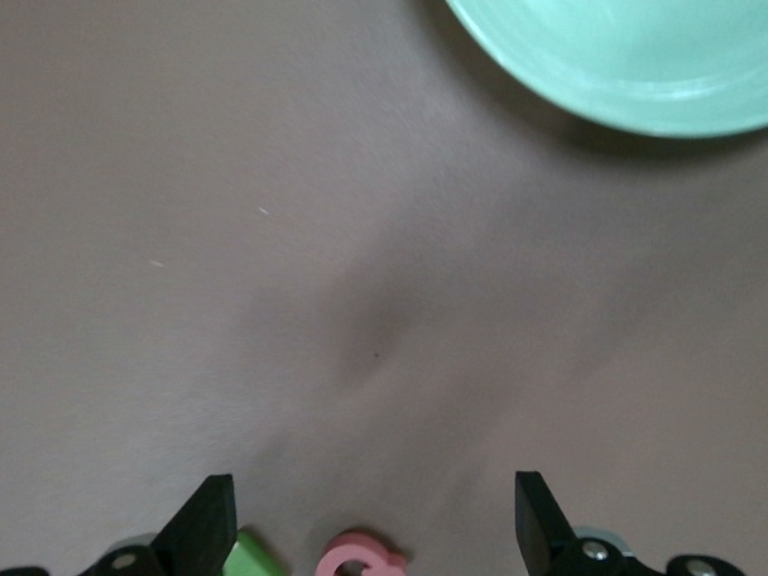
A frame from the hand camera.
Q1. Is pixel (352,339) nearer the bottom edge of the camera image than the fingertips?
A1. No.

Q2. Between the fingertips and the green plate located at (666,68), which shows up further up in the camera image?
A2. The green plate located at (666,68) is further up in the camera image.

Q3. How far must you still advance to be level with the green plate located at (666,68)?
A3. In the pointing direction, the distance still to close between the jaws and the green plate is 31 millimetres.

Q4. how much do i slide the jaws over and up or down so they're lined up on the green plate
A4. Aiming the tool tip at the green plate without moving forward requires 107 millimetres right and 144 millimetres up.

